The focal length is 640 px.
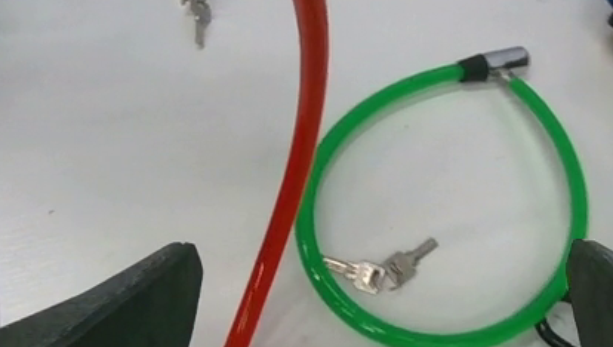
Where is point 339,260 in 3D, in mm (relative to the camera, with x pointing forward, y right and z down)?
(392, 22, 53)

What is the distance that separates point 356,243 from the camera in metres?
0.40

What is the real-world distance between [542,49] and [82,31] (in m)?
0.35

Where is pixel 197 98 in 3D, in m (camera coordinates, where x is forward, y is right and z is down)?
(0.452, -0.072, -0.051)

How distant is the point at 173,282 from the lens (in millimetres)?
133

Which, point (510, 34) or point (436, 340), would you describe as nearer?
point (436, 340)

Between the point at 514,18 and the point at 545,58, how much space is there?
0.154 feet

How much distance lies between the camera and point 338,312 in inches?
14.45

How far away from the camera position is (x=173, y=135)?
434 millimetres

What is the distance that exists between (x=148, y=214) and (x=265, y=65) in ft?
0.46

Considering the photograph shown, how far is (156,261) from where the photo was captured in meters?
0.13

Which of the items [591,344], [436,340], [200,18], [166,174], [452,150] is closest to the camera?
[591,344]

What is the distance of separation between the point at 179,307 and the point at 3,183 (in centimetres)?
31.0

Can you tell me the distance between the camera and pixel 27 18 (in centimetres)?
47.8

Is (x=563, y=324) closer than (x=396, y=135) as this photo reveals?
Yes

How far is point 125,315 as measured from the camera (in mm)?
110

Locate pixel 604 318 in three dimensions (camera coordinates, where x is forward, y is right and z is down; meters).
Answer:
(0.117, 0.058, 0.028)

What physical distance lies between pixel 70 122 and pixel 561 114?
349mm

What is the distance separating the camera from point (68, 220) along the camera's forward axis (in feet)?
1.30

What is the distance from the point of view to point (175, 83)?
0.46 m

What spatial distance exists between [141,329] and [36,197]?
313 millimetres

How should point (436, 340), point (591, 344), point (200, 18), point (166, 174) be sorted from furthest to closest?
point (200, 18), point (166, 174), point (436, 340), point (591, 344)
